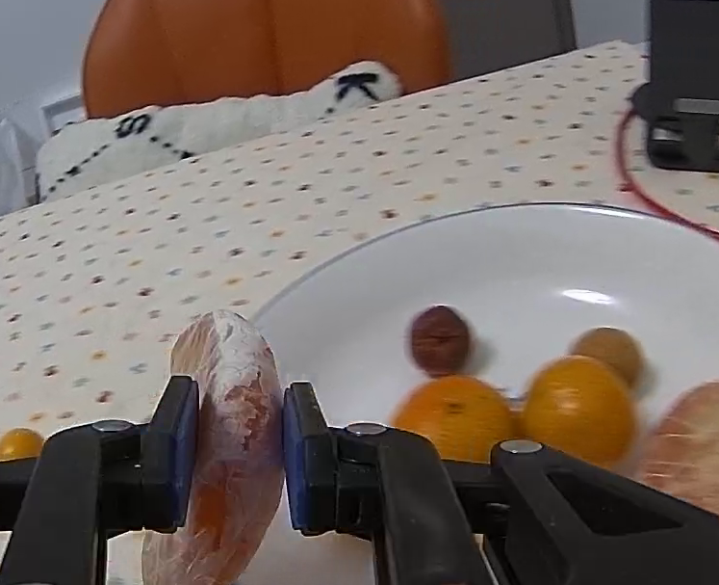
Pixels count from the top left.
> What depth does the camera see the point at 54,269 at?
about 0.436m
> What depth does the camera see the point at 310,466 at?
about 0.101m
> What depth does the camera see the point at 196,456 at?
about 0.119m
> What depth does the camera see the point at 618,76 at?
about 0.481m
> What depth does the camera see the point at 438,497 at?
about 0.083m
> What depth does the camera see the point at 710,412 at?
about 0.200m
